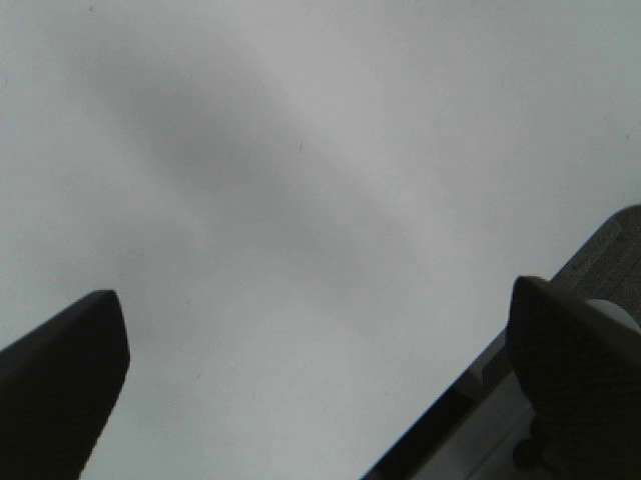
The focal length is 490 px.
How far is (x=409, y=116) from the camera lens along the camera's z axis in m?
0.270

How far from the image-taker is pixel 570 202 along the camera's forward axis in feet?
0.954

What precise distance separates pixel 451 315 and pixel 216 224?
13.3 cm

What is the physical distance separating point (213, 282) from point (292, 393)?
0.218 ft

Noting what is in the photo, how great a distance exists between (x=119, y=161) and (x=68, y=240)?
4.2cm

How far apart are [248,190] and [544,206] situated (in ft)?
0.556

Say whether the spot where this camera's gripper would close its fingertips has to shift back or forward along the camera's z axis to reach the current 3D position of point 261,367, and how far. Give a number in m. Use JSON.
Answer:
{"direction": "forward", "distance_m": 0.118}

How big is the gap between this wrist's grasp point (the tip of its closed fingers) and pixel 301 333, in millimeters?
126

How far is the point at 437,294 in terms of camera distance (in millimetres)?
265

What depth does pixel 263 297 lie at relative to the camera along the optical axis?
0.241m

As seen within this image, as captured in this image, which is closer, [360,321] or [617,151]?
[360,321]

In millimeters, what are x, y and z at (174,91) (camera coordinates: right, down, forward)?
(-69, -61, 239)

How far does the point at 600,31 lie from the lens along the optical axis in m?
0.306

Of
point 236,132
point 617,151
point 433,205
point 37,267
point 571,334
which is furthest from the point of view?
point 617,151

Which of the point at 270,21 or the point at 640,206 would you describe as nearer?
the point at 270,21

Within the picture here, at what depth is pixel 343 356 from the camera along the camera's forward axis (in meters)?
0.249

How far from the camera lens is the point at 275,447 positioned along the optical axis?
237 millimetres

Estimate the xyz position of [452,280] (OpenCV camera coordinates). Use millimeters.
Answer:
(72, 34, 268)

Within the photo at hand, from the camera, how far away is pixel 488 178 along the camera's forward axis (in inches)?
10.96

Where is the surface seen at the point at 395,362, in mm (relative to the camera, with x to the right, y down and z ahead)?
(39, 75, 256)

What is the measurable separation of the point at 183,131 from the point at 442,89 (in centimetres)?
14.2

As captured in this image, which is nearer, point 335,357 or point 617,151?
point 335,357

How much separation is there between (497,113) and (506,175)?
0.036 metres

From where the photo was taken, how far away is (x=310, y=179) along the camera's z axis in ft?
0.828

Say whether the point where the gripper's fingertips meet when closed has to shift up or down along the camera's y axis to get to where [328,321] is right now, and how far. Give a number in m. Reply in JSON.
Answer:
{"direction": "down", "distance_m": 0.020}

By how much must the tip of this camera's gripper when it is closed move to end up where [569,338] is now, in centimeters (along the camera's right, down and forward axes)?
(4.9, -0.8, -2.3)

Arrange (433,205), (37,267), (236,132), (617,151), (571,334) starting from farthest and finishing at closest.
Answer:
(617,151) > (433,205) > (236,132) > (37,267) > (571,334)
